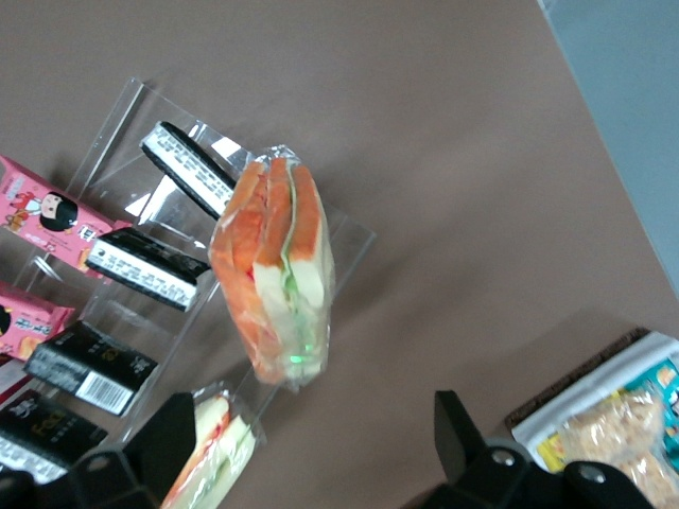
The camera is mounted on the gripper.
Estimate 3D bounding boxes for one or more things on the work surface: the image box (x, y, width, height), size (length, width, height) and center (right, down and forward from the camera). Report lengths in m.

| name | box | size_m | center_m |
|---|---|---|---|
| snack bag | [210, 148, 124, 240] | [0.154, 0.053, 0.259] | [-0.037, 0.008, 0.301] |

